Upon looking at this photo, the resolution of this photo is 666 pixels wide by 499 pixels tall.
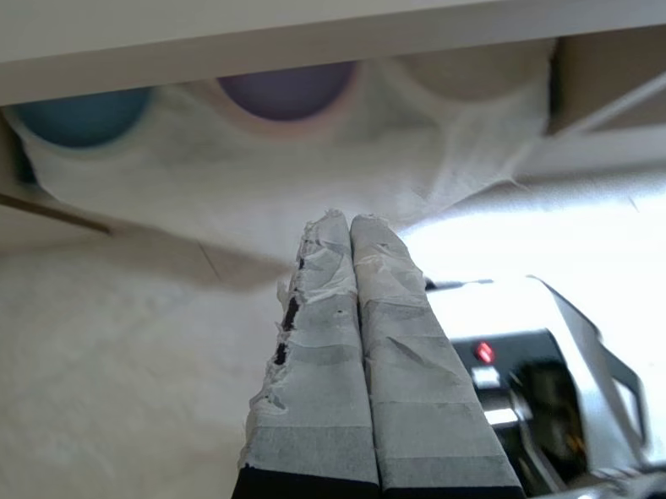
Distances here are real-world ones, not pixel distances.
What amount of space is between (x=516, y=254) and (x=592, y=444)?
0.437 metres

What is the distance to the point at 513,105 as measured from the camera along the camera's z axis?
80.0cm

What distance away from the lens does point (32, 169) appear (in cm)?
78.2

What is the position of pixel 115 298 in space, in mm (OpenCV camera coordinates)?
(-486, 110, 1195)

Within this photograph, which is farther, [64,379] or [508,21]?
[64,379]

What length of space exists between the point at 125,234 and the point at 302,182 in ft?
1.891

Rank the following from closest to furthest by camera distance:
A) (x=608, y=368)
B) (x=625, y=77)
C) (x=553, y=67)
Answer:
(x=625, y=77)
(x=553, y=67)
(x=608, y=368)

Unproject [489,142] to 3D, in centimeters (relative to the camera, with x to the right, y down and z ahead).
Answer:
(23.2, -15.9, 83.5)

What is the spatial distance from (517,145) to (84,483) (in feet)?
3.655

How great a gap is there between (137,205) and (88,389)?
0.600 m

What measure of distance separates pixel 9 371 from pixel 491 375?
102.0 centimetres

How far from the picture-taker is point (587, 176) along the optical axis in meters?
1.285

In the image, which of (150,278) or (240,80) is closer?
(240,80)

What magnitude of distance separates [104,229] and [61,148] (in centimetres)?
38.1

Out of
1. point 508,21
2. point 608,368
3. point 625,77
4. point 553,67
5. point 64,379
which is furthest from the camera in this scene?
point 64,379

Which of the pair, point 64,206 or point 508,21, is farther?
point 64,206

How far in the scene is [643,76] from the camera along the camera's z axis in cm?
65.2

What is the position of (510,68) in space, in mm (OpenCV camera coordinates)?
(246, -252, 788)

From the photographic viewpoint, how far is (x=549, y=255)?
1265mm

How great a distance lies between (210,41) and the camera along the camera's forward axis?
1.113ft

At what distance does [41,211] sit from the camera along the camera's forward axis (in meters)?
0.811

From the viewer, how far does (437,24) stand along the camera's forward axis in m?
0.370

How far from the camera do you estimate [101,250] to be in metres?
1.198
